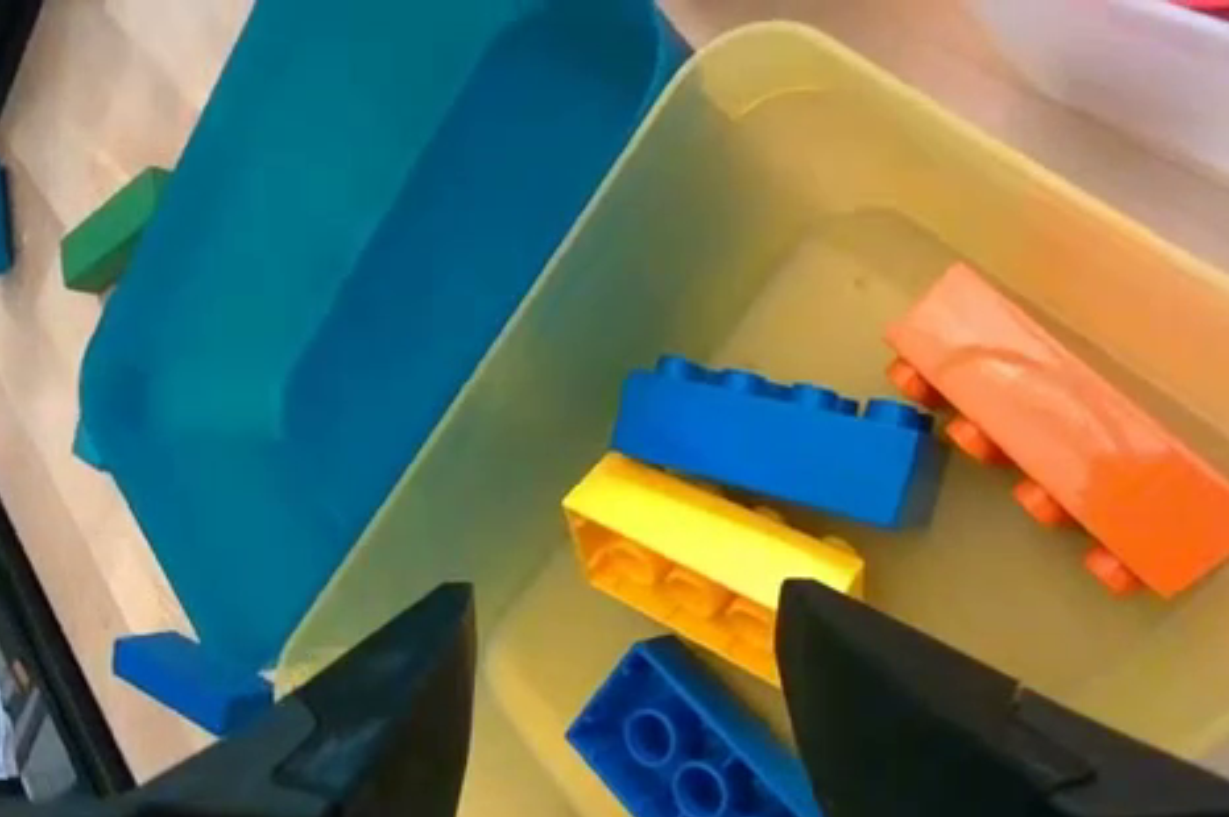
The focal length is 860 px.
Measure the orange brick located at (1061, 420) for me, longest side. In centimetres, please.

6.4

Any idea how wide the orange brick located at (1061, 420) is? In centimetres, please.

2.4

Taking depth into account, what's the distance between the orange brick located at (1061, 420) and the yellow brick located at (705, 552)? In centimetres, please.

6.9

